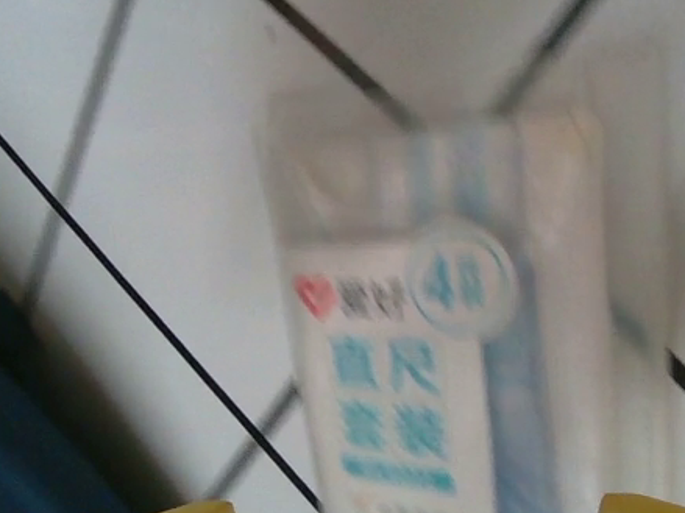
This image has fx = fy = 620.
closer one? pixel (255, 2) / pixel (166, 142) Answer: pixel (255, 2)
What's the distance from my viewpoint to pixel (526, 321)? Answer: 124 mm
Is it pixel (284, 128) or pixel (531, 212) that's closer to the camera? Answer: pixel (531, 212)
